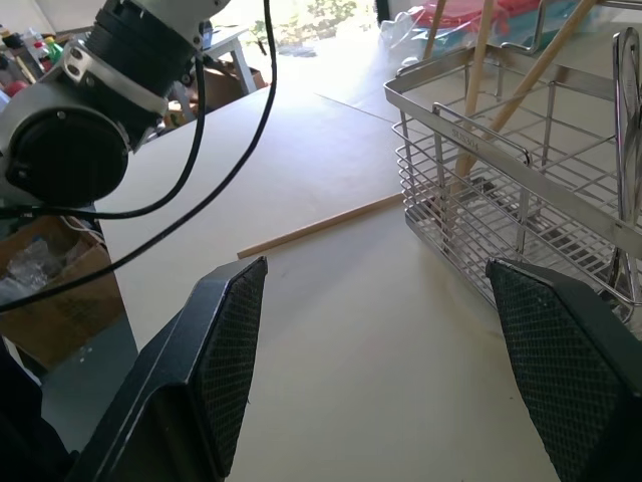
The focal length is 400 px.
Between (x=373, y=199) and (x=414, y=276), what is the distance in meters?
0.12

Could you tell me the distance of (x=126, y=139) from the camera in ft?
0.82

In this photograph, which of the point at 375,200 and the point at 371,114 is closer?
the point at 375,200

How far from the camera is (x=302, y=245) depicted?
1.301ft

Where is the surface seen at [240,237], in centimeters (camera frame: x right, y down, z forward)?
(-8.2, -0.4, 43.2)

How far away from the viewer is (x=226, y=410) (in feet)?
0.23

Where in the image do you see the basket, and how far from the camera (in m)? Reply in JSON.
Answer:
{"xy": [501, 160], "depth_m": 0.191}

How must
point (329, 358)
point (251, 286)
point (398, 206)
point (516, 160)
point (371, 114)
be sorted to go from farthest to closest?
point (371, 114) → point (398, 206) → point (329, 358) → point (516, 160) → point (251, 286)

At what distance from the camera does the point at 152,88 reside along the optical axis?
243mm

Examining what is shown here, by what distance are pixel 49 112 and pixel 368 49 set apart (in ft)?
2.34

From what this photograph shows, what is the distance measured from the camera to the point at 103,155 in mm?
232

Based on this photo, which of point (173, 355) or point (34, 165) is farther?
point (34, 165)

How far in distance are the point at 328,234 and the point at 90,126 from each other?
0.23 meters

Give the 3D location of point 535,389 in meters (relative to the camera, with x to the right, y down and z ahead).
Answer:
(0.044, 0.029, 0.078)

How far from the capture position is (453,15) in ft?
1.86

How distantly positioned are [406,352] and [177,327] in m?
0.24

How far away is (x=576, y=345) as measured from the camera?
0.07 m

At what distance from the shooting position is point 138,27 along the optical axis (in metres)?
0.22
